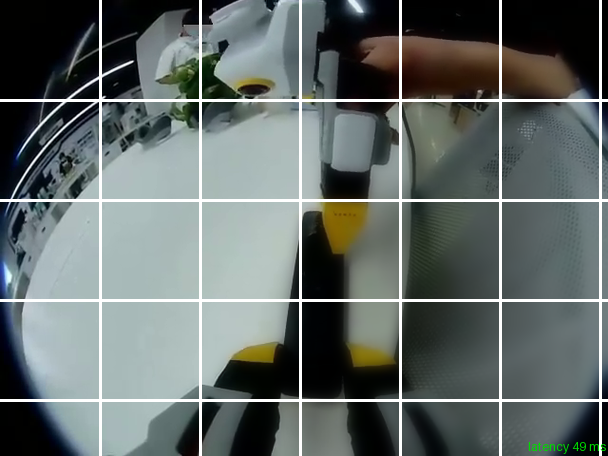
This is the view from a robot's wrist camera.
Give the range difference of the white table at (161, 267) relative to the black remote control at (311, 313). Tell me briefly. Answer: 4.9 centimeters, approximately.
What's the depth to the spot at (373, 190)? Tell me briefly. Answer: Approximately 22.3 centimeters.
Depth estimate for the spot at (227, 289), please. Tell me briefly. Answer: Looks like 15.2 centimeters.
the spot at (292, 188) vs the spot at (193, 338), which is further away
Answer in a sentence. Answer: The spot at (292, 188) sits farther back.
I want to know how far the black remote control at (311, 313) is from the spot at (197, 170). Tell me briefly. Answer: Approximately 30.8 centimeters.
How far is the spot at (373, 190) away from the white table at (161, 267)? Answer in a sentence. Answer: They're about 25.1 centimeters apart.
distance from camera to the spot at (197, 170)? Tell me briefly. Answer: Approximately 28.5 centimeters.
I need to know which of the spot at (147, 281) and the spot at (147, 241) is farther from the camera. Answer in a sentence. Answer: The spot at (147, 241) is more distant.
